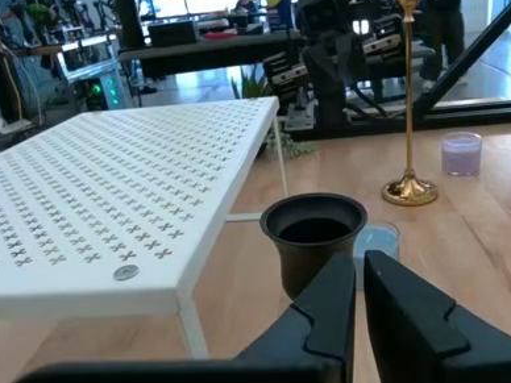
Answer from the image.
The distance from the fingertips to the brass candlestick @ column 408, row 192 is 401 millimetres.
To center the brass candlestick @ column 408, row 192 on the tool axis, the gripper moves 99 millimetres right and 116 millimetres down.
